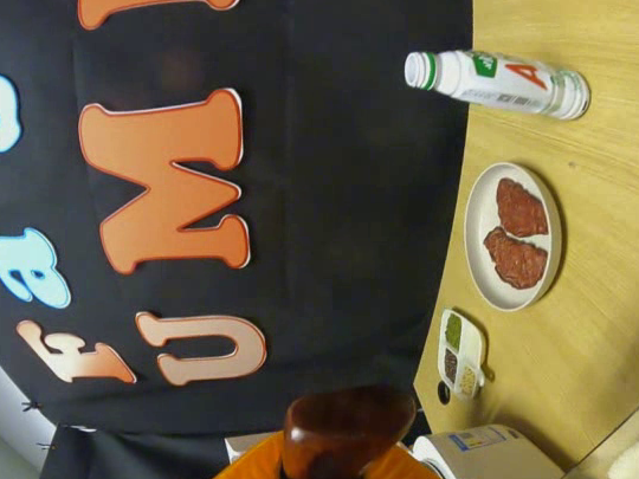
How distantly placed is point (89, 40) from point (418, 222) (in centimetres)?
75.0

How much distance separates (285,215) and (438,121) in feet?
1.147

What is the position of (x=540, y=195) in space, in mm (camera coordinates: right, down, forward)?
(258, -61, 388)

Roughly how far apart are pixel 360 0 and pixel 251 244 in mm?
553

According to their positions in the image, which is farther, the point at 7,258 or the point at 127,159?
the point at 7,258

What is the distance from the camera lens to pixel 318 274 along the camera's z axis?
797 millimetres

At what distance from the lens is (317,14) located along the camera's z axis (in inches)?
20.48

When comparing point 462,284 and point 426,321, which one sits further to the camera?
point 426,321

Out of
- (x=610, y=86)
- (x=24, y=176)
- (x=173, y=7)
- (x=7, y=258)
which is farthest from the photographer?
(x=7, y=258)

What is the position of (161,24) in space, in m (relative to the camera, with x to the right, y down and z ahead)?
(-0.259, -0.411, 0.494)

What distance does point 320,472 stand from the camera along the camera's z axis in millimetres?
84

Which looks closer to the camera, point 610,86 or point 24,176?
point 610,86

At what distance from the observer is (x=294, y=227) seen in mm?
728

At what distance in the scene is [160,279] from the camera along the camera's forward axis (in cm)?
75.5

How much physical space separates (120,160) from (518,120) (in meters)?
0.654

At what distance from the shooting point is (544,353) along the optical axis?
0.419 meters

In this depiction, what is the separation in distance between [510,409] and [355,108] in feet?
2.043

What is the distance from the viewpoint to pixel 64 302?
0.764 metres

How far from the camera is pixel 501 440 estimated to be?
36.7 centimetres

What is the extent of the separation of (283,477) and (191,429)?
3.951ft

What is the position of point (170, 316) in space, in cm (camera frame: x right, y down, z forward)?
(-34.3, 19.8, 81.2)

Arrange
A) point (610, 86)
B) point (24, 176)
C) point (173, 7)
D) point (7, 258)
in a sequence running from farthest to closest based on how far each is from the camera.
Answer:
1. point (7, 258)
2. point (24, 176)
3. point (173, 7)
4. point (610, 86)

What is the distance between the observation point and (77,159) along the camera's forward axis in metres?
0.595
